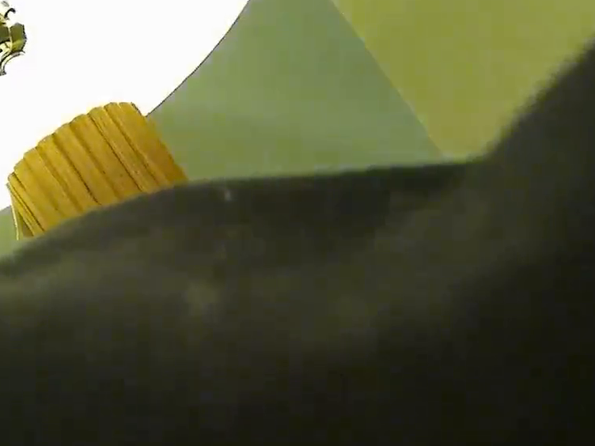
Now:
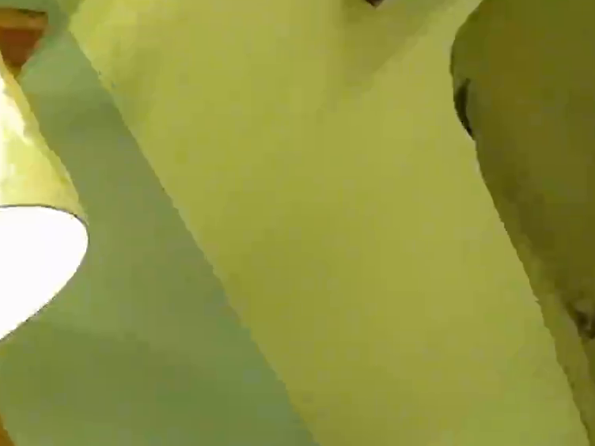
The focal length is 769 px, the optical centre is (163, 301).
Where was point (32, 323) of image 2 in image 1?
[171, 116]
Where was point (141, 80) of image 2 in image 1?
out of view
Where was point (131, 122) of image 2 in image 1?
out of view
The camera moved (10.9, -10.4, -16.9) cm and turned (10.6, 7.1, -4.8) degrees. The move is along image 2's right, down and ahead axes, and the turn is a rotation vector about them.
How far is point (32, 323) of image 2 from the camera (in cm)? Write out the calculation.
Match in image 1: (171, 116)
Lens distortion: small
Without the rotation = (171, 116) rotated by (-10.6, -7.1, 4.8) degrees = (86, 258)
Disparity in y = 258 - 323 = -65 px
Pixels from centre = 258 - 301 = -43 px
Depth = (focal length · move down - pixels from centre · move ahead) / disparity = (769 · (-10.4) - (-43) · (-16.9)) / (-65) = (-7997.6 - 726.7) / (-65) = -8724.3 / (-65) = 134.2 cm
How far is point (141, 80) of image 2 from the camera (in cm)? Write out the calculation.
Match in image 1: out of view, so can't triangulate
Estimated depth ≈ 161.3 cm
